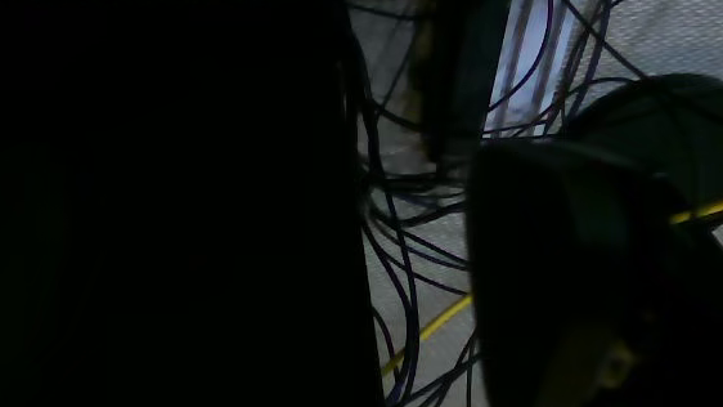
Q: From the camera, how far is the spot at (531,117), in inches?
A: approximately 26.0 inches
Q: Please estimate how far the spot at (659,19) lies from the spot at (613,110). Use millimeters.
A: approximately 82 millimeters
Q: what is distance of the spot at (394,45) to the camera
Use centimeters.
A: approximately 61.8 centimeters
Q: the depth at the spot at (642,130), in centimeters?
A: approximately 67.0 centimeters
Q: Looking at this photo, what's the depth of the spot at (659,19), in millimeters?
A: approximately 627 millimeters
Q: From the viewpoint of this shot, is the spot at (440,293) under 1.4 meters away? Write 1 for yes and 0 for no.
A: 1
